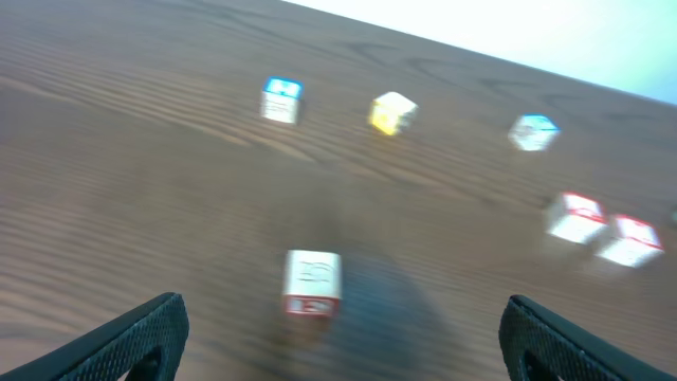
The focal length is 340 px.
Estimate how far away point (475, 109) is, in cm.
43.6
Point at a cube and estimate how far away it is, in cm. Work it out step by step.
Pixel: (282, 90)
Opposite edges: (277, 121), (285, 78)
Apparent size = √((285 - 277)² + (121 - 78)²) = 44 px
True size ≈ 4.2 cm
Depth = focal length × true size / apparent size = 340 × 4.2 / 44 = 32.5 cm
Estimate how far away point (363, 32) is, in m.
0.525
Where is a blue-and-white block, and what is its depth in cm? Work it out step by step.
Pixel: (534, 131)
Opposite edges: (518, 119), (546, 146)
Apparent size = √((546 - 518)² + (146 - 119)²) = 39 px
True size ≈ 4.6 cm
Depth = focal length × true size / apparent size = 340 × 4.6 / 39 = 40.1 cm
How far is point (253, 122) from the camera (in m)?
0.336
